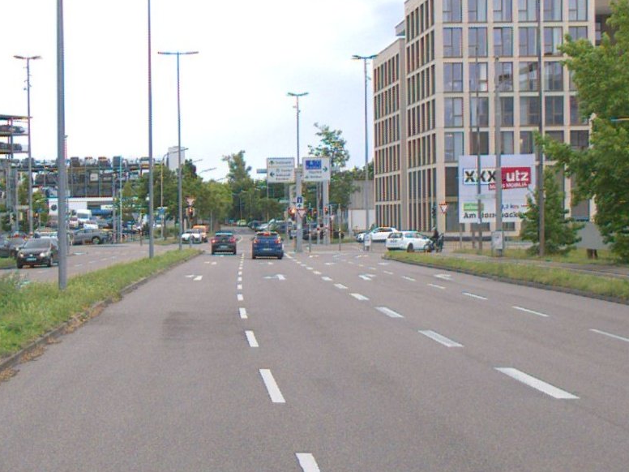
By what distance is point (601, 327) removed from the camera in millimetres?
22101

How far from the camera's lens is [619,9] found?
4962 cm

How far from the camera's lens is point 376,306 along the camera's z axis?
26.8 metres

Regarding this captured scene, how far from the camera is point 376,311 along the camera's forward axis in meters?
25.6

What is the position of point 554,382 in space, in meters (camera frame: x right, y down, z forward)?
(2.49, 1.46, 13.87)

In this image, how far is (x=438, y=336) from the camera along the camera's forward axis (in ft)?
65.2

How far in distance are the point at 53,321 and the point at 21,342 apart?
3.47m

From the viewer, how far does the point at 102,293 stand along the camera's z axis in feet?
91.5

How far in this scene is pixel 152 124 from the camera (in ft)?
191

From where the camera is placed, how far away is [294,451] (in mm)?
9157

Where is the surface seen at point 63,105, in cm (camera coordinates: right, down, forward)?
(-549, -271, 2831)

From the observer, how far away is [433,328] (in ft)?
70.5

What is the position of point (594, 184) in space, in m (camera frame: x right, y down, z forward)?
(10.58, -1.87, 50.69)
